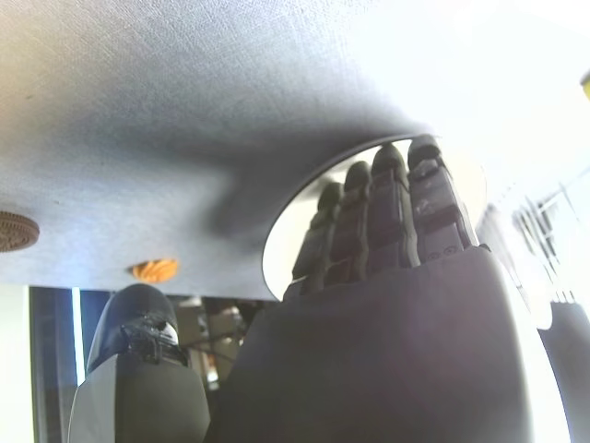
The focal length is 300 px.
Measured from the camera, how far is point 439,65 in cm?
14.9

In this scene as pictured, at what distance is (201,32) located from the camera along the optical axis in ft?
0.316

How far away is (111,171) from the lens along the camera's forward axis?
0.148 m

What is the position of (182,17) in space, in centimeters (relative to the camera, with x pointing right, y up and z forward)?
(-4.0, 6.5, 9.0)

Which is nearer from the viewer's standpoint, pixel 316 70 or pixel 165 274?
pixel 316 70

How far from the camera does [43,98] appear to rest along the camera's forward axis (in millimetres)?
99

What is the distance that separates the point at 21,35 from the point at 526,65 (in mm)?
223

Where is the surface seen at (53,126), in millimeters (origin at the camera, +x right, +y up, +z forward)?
(-99, 41, 112)

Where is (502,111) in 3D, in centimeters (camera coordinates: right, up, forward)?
(12.9, 8.5, 20.8)

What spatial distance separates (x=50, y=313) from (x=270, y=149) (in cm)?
52.9

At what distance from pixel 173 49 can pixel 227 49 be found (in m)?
0.017

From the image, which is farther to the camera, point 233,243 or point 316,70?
point 233,243

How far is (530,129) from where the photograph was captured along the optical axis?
245 millimetres

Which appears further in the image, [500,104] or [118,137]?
[500,104]

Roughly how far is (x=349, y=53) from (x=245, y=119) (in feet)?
0.177

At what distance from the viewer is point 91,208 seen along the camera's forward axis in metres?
0.175

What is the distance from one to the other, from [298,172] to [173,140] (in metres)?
0.084

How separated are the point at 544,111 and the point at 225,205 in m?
0.247

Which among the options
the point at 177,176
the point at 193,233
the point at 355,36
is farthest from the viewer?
the point at 193,233

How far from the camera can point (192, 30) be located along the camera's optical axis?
0.095m

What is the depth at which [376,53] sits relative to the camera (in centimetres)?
12.9

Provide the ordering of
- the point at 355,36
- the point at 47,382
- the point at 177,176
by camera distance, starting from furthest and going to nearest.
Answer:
the point at 47,382 > the point at 177,176 > the point at 355,36

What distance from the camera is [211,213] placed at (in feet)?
0.754
